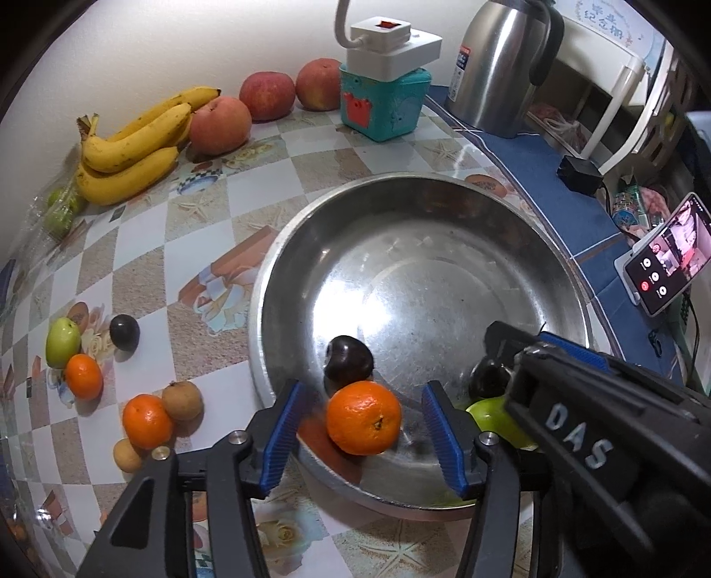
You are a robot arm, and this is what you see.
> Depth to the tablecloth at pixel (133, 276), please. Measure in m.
0.179 meters.
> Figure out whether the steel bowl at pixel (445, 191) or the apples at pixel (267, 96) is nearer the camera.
The steel bowl.
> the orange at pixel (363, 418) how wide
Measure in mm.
38 millimeters.
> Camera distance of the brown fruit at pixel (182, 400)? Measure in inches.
5.2 inches.
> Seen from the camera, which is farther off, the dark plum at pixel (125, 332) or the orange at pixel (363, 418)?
The dark plum.
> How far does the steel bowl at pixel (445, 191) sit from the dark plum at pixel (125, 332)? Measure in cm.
27.3 centimeters.
